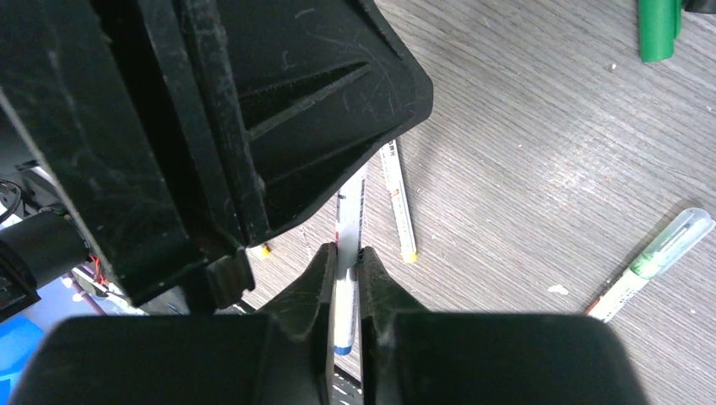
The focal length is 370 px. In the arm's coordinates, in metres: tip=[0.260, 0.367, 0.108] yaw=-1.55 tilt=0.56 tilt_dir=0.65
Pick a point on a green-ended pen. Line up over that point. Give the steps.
Green-ended pen: pixel (687, 229)
Spot straight below the gripper: (397, 181)
Offset right in the image: about 0.148 m
Offset up in the image: about -0.007 m
Image right, in the arm's axes = (cos(yaw), sin(yaw)) = (cos(-1.55), sin(-1.55)) = (0.021, -1.000)
Image up, in the arm's axes = (-sin(yaw), cos(yaw)) = (1.000, 0.021)
Move = offset right * image right + offset up * image up = 0.148 * (0.021, -1.000) + (-0.007) * (1.000, 0.021) = (-0.004, -0.148) m
Goal = tip + move = (0.260, 0.367) + (-0.004, -0.148) = (0.256, 0.219) m
Distance to move = sqrt((-0.004)^2 + (-0.148)^2) = 0.148 m
Lined up before moving (within 0.02 m)? 0.148 >= 0.02, so no
